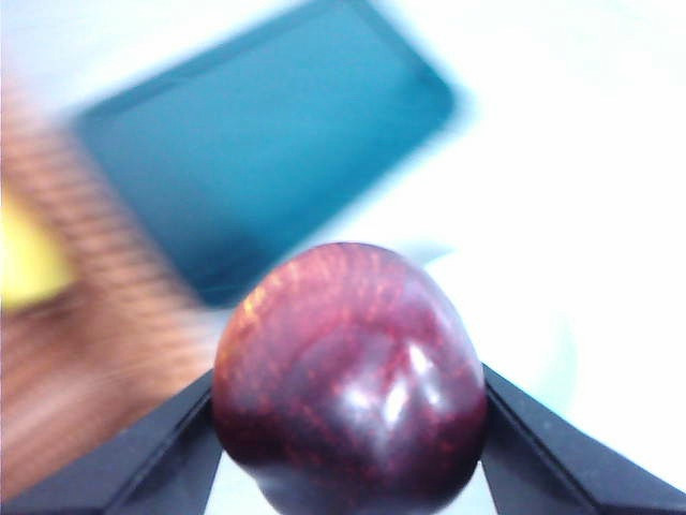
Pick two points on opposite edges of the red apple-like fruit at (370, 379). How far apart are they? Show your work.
Actual size ≈ 5.4 cm
Edge pixels: (214, 379), (482, 379)
Size in pixels = 482 − 214 = 268 px
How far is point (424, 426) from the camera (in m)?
0.09
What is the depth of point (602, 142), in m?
0.43
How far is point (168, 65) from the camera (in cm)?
34.5
